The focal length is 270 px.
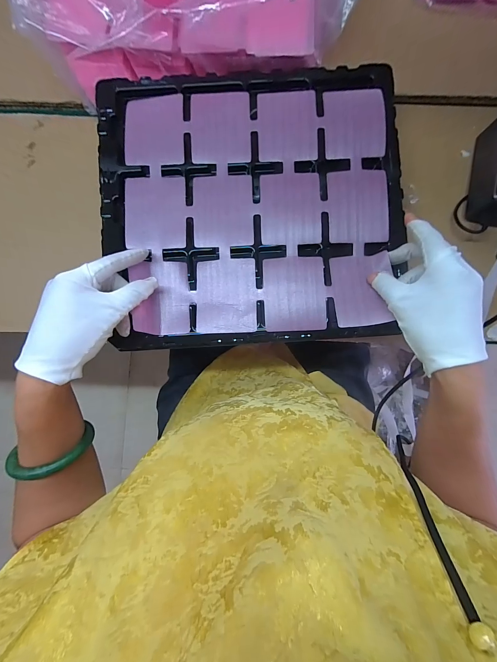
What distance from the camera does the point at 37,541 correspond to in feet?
0.657

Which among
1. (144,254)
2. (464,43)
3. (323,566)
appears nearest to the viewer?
(323,566)

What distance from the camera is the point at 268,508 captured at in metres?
0.192

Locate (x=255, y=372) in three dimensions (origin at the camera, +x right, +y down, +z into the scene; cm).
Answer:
(1.2, 7.4, 49.1)

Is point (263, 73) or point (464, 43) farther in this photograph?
point (464, 43)

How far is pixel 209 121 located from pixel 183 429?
0.365 metres

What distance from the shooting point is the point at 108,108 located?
342mm

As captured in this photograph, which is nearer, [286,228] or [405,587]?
[405,587]

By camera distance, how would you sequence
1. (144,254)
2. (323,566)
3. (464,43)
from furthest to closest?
1. (464,43)
2. (144,254)
3. (323,566)

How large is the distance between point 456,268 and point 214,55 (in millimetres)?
376

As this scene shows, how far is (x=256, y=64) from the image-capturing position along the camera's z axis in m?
0.342

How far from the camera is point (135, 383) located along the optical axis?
1146mm

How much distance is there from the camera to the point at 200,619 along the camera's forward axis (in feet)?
0.464

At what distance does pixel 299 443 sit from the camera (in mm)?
240

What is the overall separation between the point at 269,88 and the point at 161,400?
52.8cm

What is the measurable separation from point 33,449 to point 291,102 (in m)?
0.483

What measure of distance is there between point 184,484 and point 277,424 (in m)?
0.095

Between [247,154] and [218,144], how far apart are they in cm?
3.9

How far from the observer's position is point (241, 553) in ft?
0.550

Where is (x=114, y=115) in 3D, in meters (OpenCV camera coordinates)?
(-0.168, -0.272, 0.343)

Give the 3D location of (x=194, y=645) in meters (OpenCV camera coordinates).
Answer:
(-0.026, 0.153, 0.132)

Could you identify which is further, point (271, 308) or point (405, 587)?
point (271, 308)

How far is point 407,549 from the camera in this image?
0.177 m
